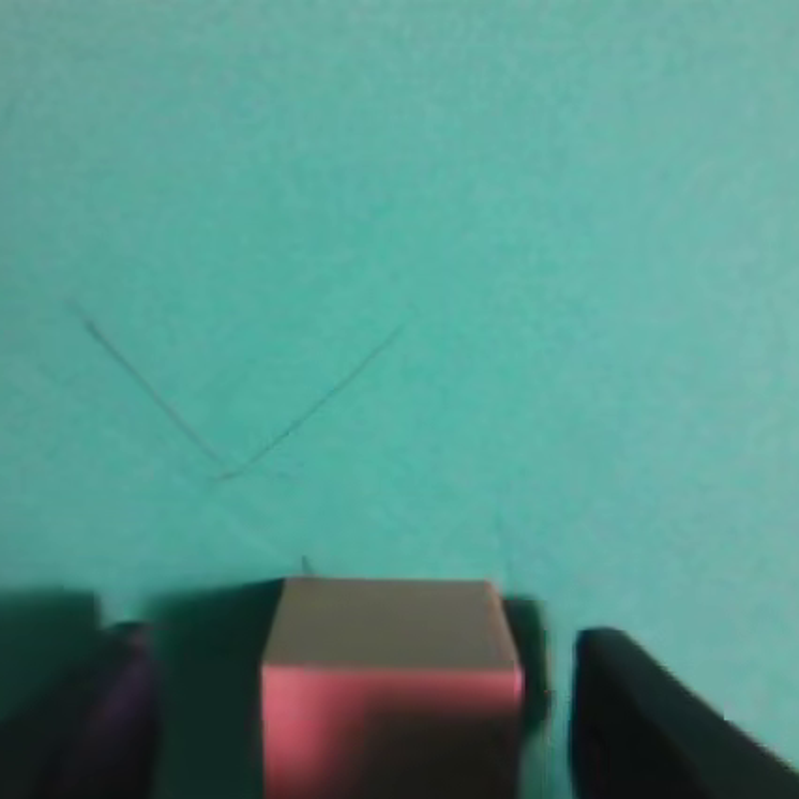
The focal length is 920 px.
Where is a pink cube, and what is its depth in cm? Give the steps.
Position in the image: (391, 676)
Edge pixels: (265, 738), (518, 738)
Size in pixels = 518 − 265 = 253 px
Real size ≈ 2.9 cm
Distance from the camera = focal length × real size / size in pixels = 920 × 2.9 / 253 = 10.5 cm
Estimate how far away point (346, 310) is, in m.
0.129
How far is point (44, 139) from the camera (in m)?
0.124
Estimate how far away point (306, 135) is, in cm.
12.4
